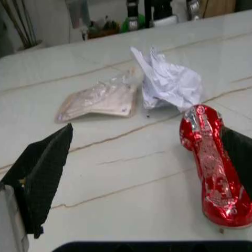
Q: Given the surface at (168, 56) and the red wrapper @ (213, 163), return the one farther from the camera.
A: The surface at (168, 56)
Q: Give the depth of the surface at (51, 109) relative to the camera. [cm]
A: 42 cm
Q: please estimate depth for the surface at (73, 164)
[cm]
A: 28 cm
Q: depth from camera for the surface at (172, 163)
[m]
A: 0.25 m
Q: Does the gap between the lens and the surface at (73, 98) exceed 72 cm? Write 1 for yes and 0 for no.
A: 0
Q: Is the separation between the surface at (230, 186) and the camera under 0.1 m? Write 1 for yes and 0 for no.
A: 0
